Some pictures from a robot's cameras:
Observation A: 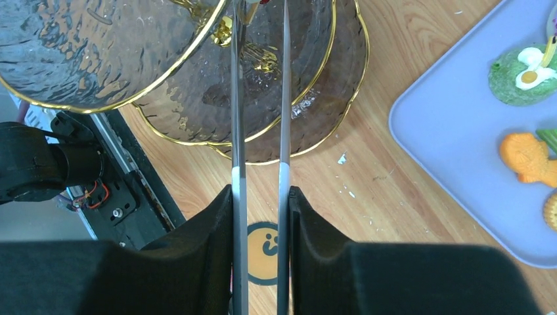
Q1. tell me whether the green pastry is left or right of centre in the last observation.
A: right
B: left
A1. A

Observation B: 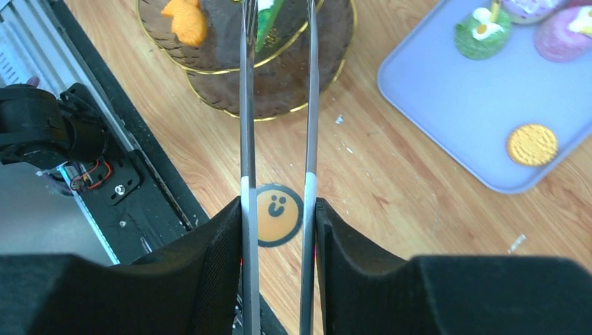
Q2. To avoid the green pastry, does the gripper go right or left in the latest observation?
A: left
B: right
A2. A

